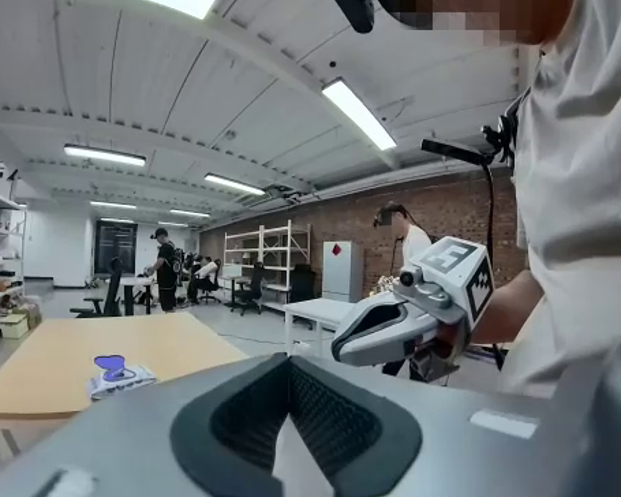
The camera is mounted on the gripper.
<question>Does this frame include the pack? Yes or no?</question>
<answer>yes</answer>
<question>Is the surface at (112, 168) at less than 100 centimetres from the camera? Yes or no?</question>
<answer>no</answer>
